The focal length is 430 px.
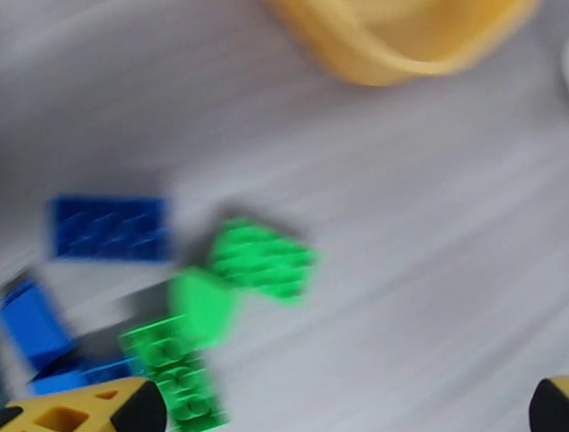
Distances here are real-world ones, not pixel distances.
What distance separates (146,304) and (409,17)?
24.0 cm

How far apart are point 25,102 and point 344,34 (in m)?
0.18

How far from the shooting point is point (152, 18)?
22.0cm

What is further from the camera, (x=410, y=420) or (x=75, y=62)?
(x=410, y=420)

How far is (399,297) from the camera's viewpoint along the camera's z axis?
0.825ft

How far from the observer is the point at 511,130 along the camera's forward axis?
0.28 meters

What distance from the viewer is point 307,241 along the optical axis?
0.24m

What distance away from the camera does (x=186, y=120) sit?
224 millimetres

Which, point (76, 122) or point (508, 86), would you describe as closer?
point (76, 122)

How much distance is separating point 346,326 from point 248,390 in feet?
0.22

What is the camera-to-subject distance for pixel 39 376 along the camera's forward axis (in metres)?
0.18

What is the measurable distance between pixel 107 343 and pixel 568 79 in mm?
401

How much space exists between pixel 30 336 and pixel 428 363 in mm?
238

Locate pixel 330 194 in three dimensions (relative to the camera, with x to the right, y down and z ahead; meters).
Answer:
(0.026, -0.012, 0.243)

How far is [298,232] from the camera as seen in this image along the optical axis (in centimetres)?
23.8

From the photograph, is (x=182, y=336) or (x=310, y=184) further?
(x=310, y=184)

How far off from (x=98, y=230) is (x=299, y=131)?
12.2 centimetres

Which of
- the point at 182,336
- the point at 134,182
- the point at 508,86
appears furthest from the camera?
the point at 508,86

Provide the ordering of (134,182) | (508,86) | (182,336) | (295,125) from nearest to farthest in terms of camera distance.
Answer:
(182,336), (134,182), (295,125), (508,86)

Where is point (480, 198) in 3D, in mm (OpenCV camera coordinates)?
(131, -12, 269)

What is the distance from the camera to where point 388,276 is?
0.821ft

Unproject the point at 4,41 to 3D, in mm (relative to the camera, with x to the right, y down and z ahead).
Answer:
(-172, -101, 196)

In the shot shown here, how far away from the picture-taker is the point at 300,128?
240 mm
